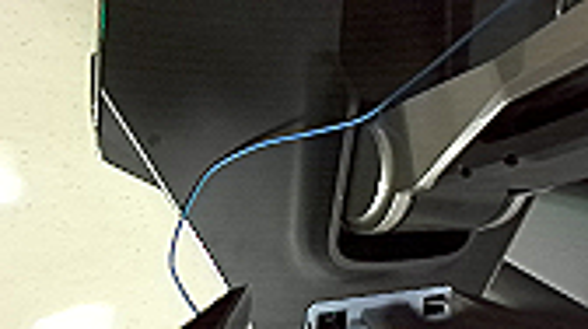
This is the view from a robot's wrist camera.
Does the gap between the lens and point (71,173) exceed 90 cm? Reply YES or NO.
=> NO.
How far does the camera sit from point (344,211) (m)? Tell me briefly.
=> Point (344,211) has a depth from the camera of 0.316 m.
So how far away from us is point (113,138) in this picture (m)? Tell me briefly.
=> From the viewpoint of this photo, point (113,138) is 0.288 m away.
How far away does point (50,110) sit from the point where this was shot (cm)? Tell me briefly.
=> From the viewpoint of this photo, point (50,110) is 52.1 cm away.
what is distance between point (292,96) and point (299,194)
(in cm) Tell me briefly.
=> The straight-line distance between point (292,96) and point (299,194) is 10.2 cm.
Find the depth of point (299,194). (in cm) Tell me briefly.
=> Point (299,194) sits 33.3 cm from the camera.
